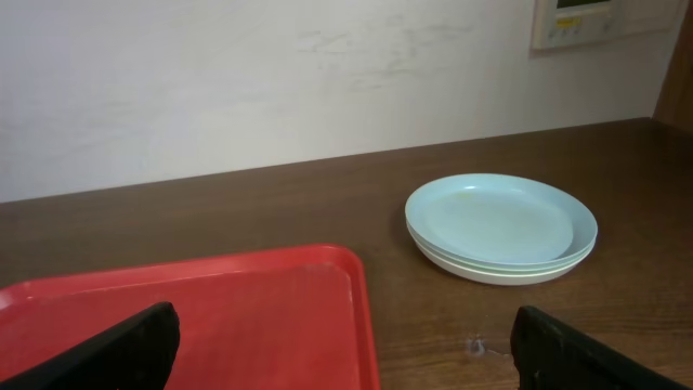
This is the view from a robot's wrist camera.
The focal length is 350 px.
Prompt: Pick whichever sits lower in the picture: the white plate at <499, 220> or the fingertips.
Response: the fingertips

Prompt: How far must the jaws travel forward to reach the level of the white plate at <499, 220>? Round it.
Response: 11 inches

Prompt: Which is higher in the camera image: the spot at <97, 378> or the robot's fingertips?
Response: the robot's fingertips

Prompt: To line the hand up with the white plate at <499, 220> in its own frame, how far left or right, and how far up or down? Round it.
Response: right 7 inches; down 5 inches

